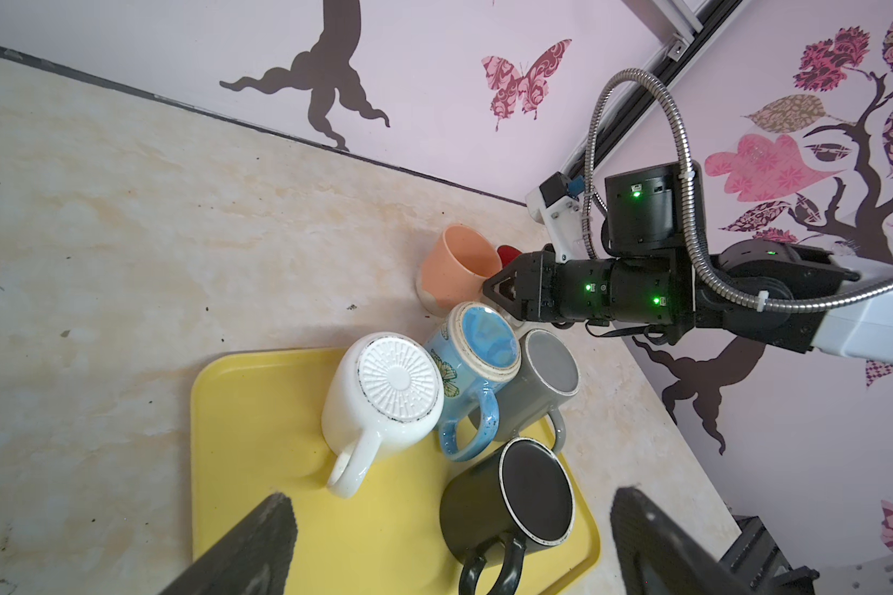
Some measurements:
Q1. Is the gap between the fingertips and the yellow tray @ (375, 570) smaller than 200 millimetres?
A1. No.

Q2. The grey mug @ (544, 383) left of the gripper?
A2. No.

Q3. What's the lateral misalignment of the blue mug @ (472, 347) relative to the jaws in millimetres? Reply in plain English.
A3. Maybe 22 millimetres to the right.

Q4. How far off is the grey mug @ (544, 383) from whoever took this picture in millimetres? Reply in plain English.
A4. Around 353 millimetres.

Q5. What side-to-side motion aligns the claw with the white mug @ (382, 408) in millimetres? Reply in plain English.
A5. Close to 50 millimetres to the left.

Q6. How far is the small black mug @ (508, 502) laterally from where the fingertips are in millimetres? Reply in plain English.
A6. Roughly 46 millimetres to the right.

